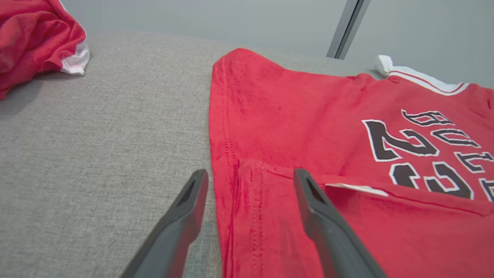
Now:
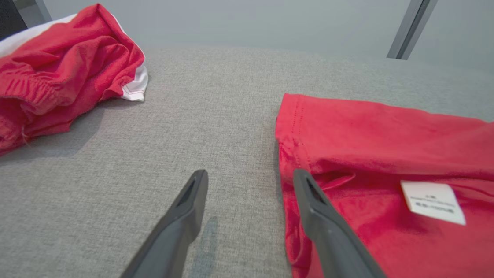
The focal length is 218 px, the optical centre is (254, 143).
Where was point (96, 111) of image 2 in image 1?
[34, 82]
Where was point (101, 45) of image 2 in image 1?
[41, 20]
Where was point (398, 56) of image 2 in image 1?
[336, 55]
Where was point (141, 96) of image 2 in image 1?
[81, 70]
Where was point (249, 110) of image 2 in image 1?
[186, 86]
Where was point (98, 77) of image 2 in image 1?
[37, 50]
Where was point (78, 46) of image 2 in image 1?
[16, 17]
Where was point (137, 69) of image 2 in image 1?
[78, 45]
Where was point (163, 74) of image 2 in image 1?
[105, 53]
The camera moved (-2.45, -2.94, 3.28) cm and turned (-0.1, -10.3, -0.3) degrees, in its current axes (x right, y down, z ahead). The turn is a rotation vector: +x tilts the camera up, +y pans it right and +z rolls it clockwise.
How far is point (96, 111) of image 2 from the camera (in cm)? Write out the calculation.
Match in image 1: (34, 82)
Lens distortion: too large to triangulate
Estimated depth ≈ 20.2 cm
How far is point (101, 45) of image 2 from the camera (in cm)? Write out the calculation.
Match in image 1: (41, 20)
Lens distortion: too large to triangulate
Estimated depth ≈ 20.1 cm
